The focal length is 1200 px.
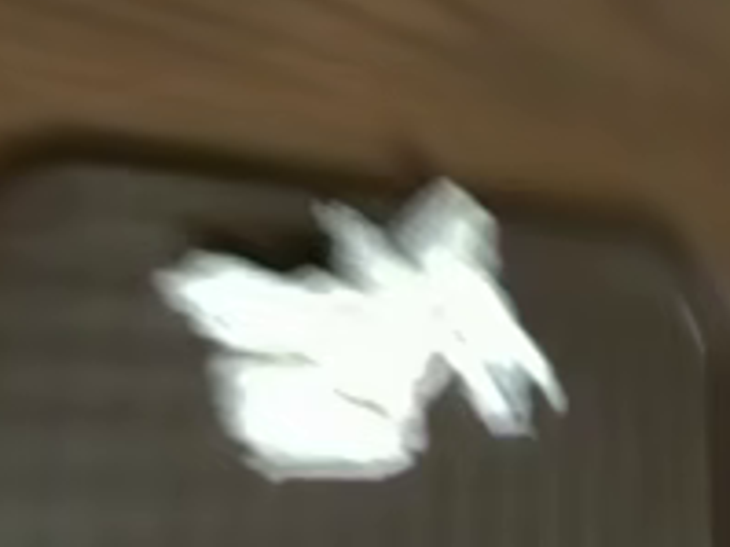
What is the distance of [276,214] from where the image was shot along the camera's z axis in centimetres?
35.5

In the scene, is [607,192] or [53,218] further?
[607,192]

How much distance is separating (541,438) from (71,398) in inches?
6.32

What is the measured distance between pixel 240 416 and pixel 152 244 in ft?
0.183

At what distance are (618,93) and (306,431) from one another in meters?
0.175

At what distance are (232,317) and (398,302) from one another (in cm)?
5.6

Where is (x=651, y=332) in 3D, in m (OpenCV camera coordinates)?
(0.103, 0.020, 0.434)

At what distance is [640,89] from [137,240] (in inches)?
8.15

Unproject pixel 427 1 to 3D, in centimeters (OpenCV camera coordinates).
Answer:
(2.1, -9.1, 39.2)

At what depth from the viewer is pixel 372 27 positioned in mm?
380

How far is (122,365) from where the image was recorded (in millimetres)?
330

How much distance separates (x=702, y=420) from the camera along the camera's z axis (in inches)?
17.48

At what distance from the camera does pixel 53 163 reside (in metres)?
0.322

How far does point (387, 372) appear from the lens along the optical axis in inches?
14.71

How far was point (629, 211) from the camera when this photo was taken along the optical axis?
0.433 meters

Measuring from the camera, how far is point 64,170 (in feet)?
1.059

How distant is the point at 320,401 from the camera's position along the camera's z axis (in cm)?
36.2

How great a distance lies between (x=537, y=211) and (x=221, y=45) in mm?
126

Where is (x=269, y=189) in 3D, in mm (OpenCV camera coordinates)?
(-28, -26, 354)
